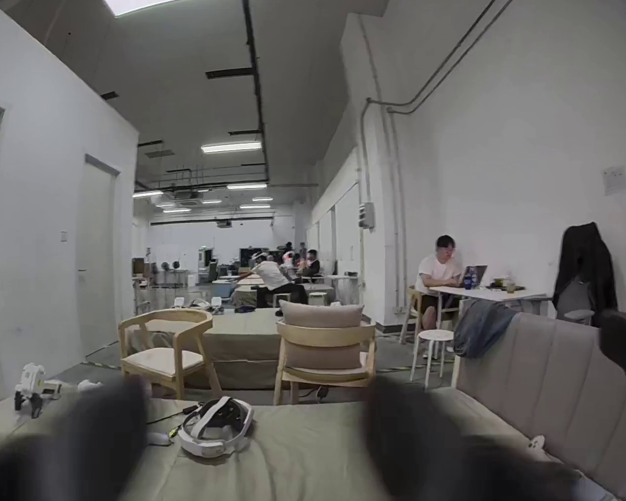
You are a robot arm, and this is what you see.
Q1. whats closer to the camera the point at (x=329, y=360) or the point at (x=141, y=125)
Reply in plain English.
A1. The point at (x=329, y=360), by the look of it.

Q2. Give me the depth of the point at (x=252, y=287). Roughly is fine. Reply in plain English.
A2. The depth is 18 ft.

Q3. camera to the point at (x=343, y=400) distance pls
Roughly is fine. Reply in plain English.
A3. Close to 6 ft.

Q4. Tell me which of the point at (x=238, y=337) and the point at (x=236, y=298) is more distant from the lens. Reply in plain English.
A4. That's the point at (x=236, y=298).

Q5. i need the depth for the point at (x=228, y=385)
Roughly is fine. Reply in plain English.
A5. Estimated at 6 ft.

